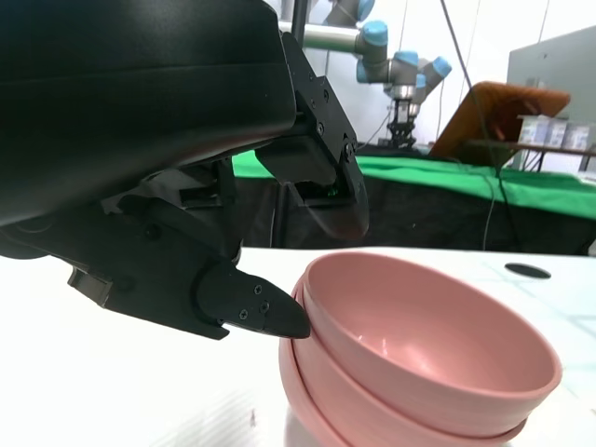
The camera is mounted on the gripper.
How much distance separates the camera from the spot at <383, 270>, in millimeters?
230 millimeters.
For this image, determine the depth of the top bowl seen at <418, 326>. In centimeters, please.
21.9 centimeters.
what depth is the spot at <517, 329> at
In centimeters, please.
18.2 centimeters.
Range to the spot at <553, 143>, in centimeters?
82.3 centimeters.
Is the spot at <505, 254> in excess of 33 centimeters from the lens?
Yes.
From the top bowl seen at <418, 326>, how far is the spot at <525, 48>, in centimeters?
159.2 centimeters.
